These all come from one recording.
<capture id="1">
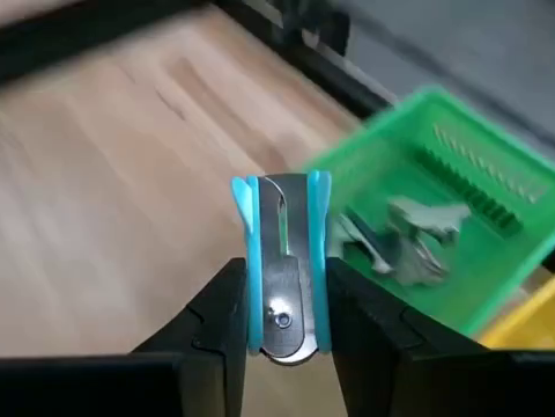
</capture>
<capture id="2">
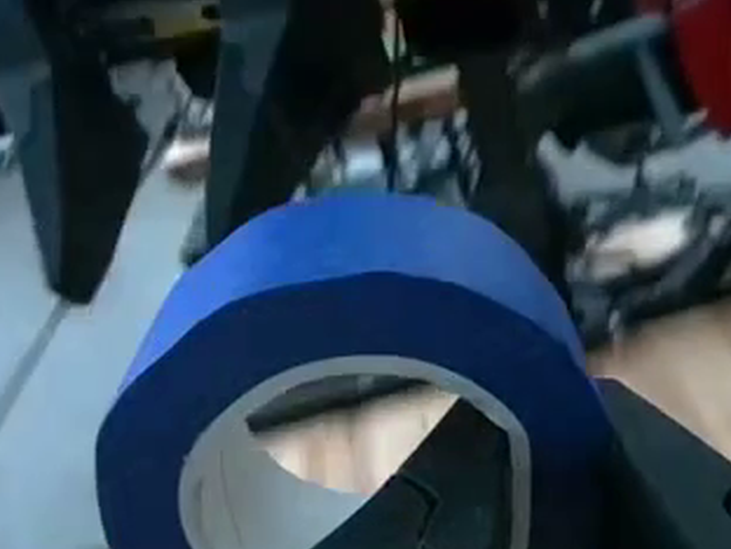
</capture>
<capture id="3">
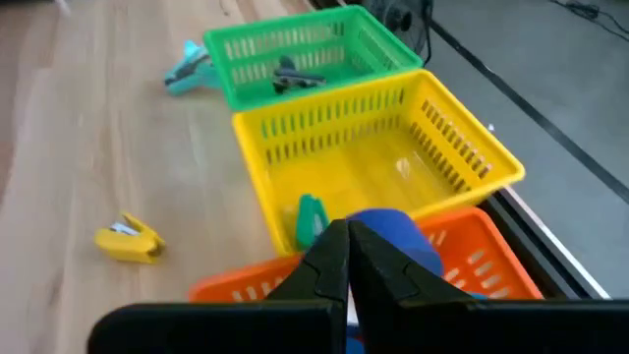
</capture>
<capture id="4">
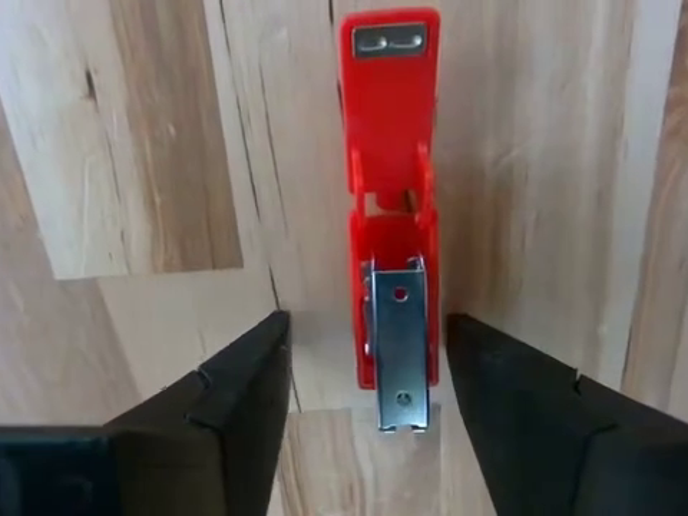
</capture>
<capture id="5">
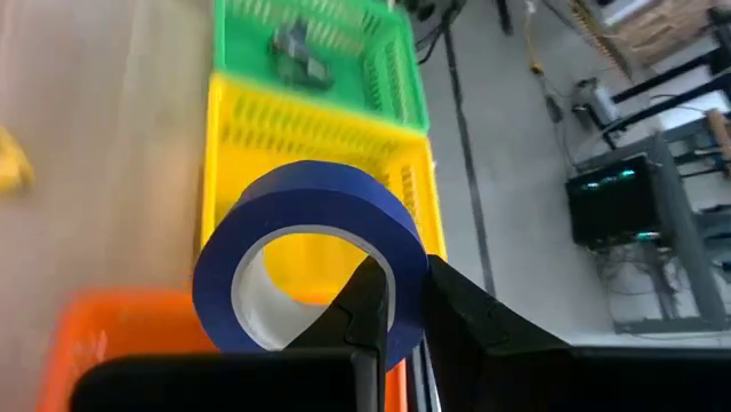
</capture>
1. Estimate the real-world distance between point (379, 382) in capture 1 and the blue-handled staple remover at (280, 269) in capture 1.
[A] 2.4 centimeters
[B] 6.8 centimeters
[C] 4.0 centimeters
[C] 4.0 centimeters
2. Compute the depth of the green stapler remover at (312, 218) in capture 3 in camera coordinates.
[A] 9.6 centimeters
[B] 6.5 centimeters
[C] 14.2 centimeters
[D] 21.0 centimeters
[D] 21.0 centimeters
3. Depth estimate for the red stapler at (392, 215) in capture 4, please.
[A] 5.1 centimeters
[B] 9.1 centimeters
[B] 9.1 centimeters
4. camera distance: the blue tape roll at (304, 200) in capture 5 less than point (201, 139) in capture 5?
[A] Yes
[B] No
[A] Yes
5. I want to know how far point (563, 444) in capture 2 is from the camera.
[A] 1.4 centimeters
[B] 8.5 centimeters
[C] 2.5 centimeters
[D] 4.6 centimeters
[B] 8.5 centimeters
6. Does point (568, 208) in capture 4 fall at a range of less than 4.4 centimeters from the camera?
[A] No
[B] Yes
[A] No
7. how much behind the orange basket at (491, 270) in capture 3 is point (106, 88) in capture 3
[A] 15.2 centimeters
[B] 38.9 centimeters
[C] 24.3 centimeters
[A] 15.2 centimeters
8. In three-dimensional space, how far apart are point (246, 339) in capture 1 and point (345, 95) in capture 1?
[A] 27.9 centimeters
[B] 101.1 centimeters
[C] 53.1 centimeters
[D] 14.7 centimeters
[A] 27.9 centimeters
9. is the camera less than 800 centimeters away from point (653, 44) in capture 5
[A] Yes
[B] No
[A] Yes
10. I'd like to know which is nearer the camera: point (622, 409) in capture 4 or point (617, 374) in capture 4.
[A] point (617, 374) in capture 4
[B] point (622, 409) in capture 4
[B] point (622, 409) in capture 4
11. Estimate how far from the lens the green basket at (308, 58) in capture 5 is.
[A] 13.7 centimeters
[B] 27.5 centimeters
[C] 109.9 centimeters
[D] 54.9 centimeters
[B] 27.5 centimeters
